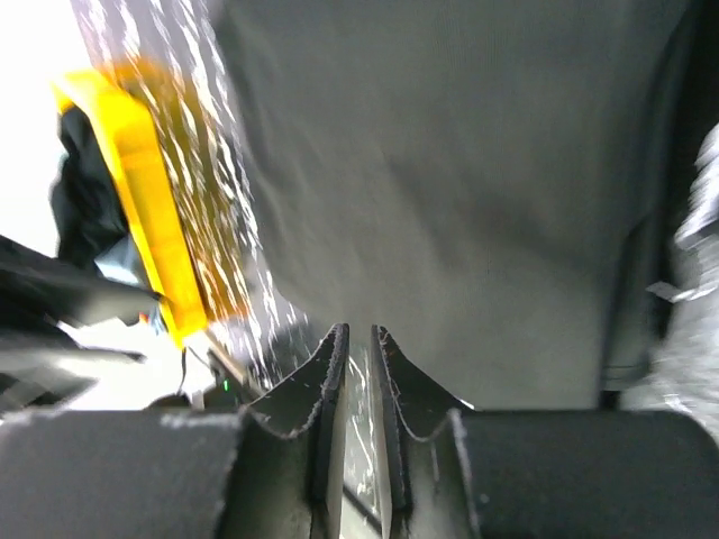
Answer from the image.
[request] How far does the spot at [440, 63] lie from the point of view of this shot?
[reply] 15.8 cm
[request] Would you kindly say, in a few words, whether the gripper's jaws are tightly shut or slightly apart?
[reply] Slightly apart
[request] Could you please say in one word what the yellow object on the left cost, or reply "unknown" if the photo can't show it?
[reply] Unknown
[request] Along the optical axis, what's the offset from the spot at [664, 42] to the spot seen at [449, 170]?
[reply] 5.6 cm
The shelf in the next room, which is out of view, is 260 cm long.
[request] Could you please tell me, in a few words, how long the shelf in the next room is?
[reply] 260 cm long
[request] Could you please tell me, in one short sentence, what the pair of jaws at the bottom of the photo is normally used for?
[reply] They are normally used for gripping and picking up objects.
